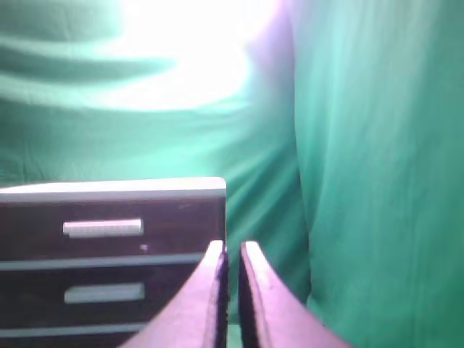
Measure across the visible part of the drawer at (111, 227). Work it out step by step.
True size ≈ 7.5 cm
Opposite edges: (111, 201), (113, 256)
Size in the image = √((113 - 111)² + (256 - 201)²) = 55 px
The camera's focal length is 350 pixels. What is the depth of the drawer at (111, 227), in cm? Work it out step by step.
Depth = focal length · true size / size in the image = 350 · 7.5 / 55 = 47.7 cm
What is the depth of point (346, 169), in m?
0.516
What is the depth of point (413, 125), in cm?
37.9
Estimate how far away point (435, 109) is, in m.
0.350
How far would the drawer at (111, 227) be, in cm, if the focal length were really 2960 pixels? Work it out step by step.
Depth = focal length · true size / size in the image = 2960 · 7.5 / 55 = 403.6 cm
